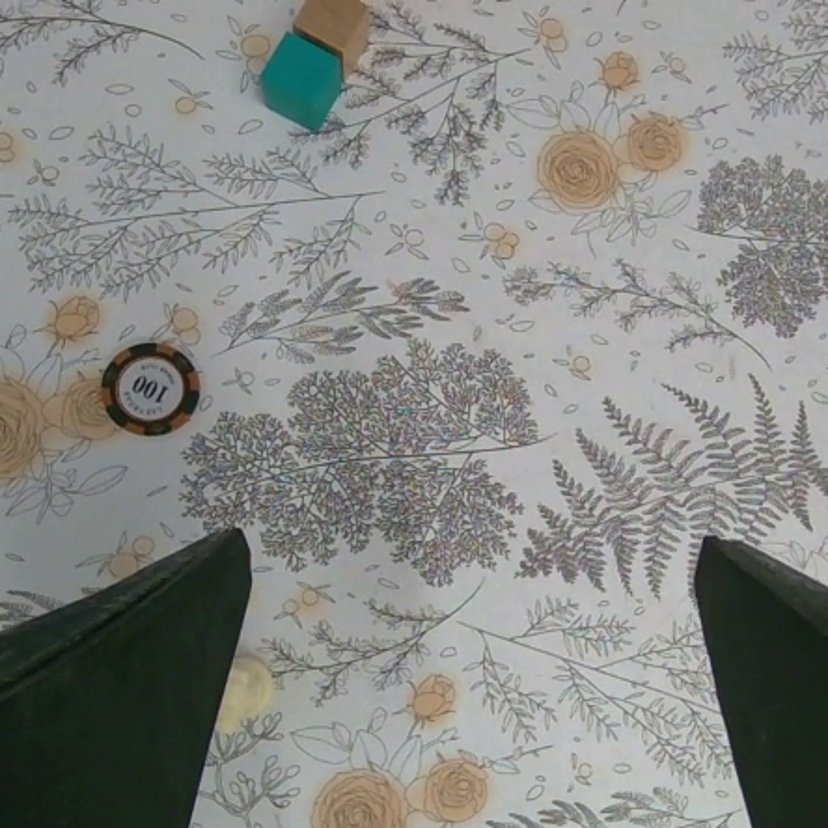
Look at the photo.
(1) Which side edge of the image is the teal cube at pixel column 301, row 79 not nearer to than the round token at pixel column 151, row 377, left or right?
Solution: Left.
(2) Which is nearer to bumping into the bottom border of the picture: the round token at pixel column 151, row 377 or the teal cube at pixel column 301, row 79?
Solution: The round token.
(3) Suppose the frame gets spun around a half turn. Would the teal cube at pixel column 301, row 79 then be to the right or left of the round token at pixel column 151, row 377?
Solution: Left.
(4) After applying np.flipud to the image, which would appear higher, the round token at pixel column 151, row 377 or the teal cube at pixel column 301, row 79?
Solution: The round token.
